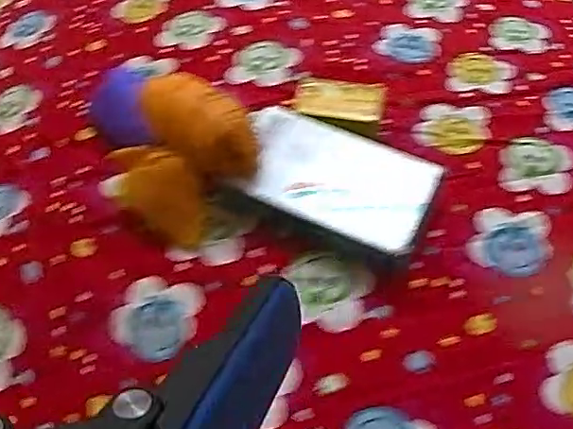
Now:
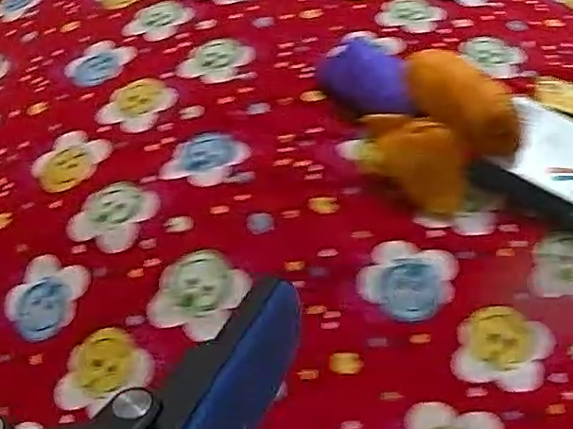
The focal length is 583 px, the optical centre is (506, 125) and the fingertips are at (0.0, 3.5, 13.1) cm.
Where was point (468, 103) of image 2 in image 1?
[192, 127]
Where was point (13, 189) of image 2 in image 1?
out of view
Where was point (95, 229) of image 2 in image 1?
out of view
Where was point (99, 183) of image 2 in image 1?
out of view
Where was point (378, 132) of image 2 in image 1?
[126, 167]
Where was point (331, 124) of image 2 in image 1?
[97, 162]
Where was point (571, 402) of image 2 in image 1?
out of view
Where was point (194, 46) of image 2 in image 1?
out of view
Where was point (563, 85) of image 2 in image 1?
[325, 85]
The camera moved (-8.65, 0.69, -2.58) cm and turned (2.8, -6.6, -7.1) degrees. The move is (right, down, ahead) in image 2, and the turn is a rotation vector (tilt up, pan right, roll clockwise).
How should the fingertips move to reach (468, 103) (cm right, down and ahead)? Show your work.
Same point in image 1: (192, 127)
Lens distortion: too large to triangulate
Depth by eye ≈ 25.2 cm
Right of the camera = (x − centre x) × depth ÷ focal length = (468 − 506) × 25.2 ÷ 583 = -1.6 cm
Down from the camera = (y − centre y) × depth ÷ focal length = (103 − 125) × 25.2 ÷ 583 = -1.0 cm
Offset = (right, down, depth) − fingertips = (-1.6, -1.0, 25.2) − (0.0, 3.5, 13.1) = (-1.6, -4.5, 12.1) cm
Between the fingers? no
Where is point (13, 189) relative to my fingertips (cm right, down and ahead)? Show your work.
Same point in image 1: out of view, so can't triangulate
Depth by eye ≈ 20.1 cm
Right of the camera ≈ -23.4 cm
Down from the camera ≈ 3.0 cm
Offset = (right, down, depth) − fingertips = (-23.4, 3.0, 20.1) − (0.0, 3.5, 13.1) = (-23.4, -0.5, 7.0) cm
Between the fingers? no
